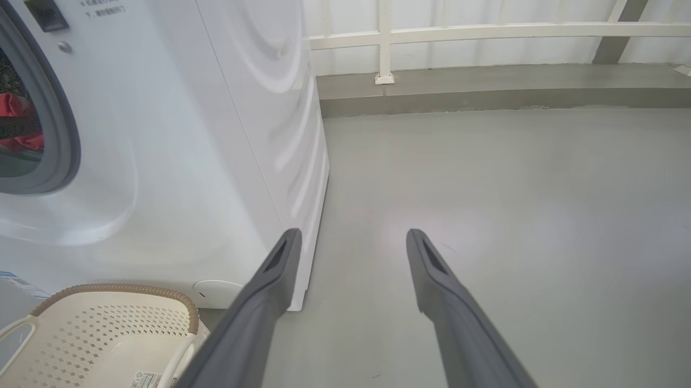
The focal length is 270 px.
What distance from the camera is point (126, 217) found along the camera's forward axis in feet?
0.96

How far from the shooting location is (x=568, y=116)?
835 millimetres

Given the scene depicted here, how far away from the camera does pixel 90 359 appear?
1.370 ft

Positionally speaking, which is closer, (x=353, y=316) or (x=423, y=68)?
(x=353, y=316)

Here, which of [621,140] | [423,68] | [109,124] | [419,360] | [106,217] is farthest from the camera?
[423,68]

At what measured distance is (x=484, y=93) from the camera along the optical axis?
888mm

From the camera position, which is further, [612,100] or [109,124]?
[612,100]

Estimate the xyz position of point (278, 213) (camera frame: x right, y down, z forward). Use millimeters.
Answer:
(-87, -3, 347)

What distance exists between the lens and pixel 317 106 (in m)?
0.59

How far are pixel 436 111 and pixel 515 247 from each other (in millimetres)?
602

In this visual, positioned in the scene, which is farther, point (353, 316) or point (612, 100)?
point (612, 100)

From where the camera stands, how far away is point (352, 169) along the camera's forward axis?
2.453 feet

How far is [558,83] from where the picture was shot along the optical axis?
86.9 centimetres

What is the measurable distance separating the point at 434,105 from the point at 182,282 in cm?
91.0

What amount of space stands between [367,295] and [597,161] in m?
0.71

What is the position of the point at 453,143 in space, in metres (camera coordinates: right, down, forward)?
(0.327, -0.220, 0.793)

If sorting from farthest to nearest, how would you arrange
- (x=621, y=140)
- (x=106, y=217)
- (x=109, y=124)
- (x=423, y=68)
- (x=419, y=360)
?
1. (x=423, y=68)
2. (x=621, y=140)
3. (x=419, y=360)
4. (x=106, y=217)
5. (x=109, y=124)

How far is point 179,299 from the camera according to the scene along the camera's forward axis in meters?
0.35

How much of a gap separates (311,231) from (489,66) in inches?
40.41

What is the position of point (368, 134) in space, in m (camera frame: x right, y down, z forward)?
(0.076, -0.270, 0.868)

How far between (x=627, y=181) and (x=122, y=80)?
36.73 inches

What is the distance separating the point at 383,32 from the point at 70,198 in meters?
0.94

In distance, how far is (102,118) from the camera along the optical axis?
21.8cm
